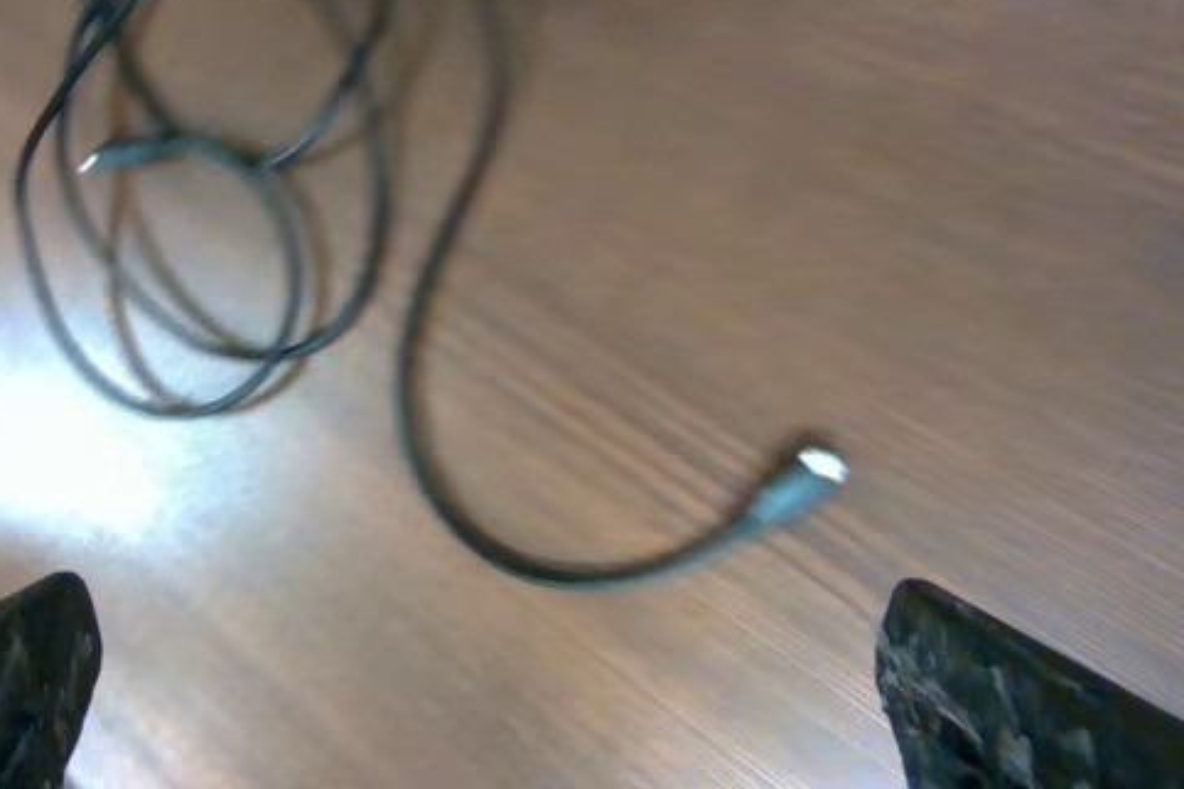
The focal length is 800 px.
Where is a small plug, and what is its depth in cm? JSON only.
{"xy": [816, 470], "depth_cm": 28.6}
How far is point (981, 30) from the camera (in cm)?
27.8
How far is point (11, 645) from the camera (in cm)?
7.9
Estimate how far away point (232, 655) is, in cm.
38.2
